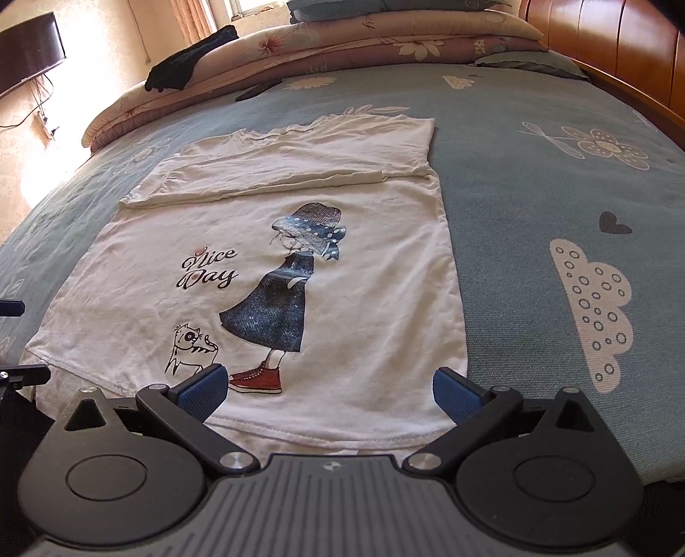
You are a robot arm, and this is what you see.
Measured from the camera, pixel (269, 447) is one hundred sixty millimetres away.
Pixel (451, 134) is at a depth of three hundred sixty-four millimetres.
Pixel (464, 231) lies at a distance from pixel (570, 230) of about one hundred four millimetres.
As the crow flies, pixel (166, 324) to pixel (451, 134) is three hundred ninety-seven millimetres.
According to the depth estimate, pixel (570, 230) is two hundred nineteen millimetres from the camera.
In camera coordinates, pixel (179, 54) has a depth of eight hundred seven millimetres.
